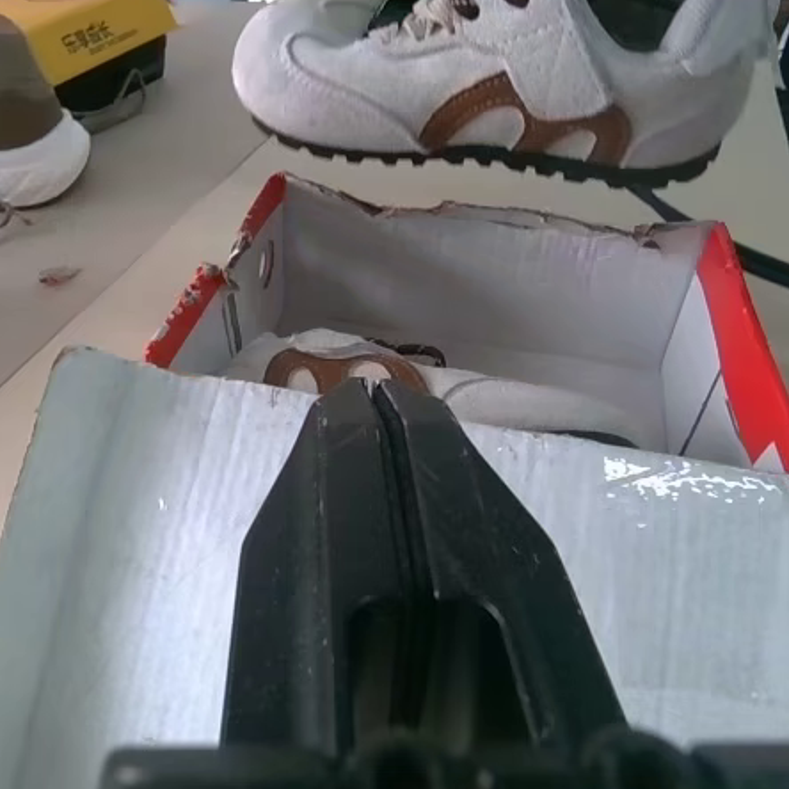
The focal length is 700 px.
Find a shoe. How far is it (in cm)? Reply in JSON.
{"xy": [509, 66], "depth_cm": 20.9}
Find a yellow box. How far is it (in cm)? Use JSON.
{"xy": [82, 22], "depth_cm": 46.8}
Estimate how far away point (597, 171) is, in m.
0.222
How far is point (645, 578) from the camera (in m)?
0.127
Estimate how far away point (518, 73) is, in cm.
20.9
